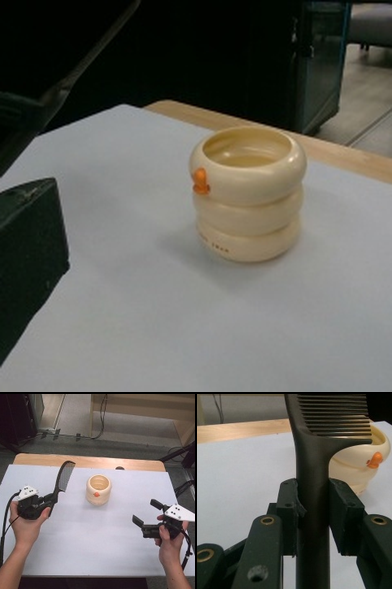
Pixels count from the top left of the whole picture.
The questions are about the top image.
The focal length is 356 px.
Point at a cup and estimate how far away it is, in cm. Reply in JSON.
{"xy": [247, 193], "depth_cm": 28.1}
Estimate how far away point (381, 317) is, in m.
0.275
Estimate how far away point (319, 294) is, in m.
0.296
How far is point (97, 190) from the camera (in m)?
0.450
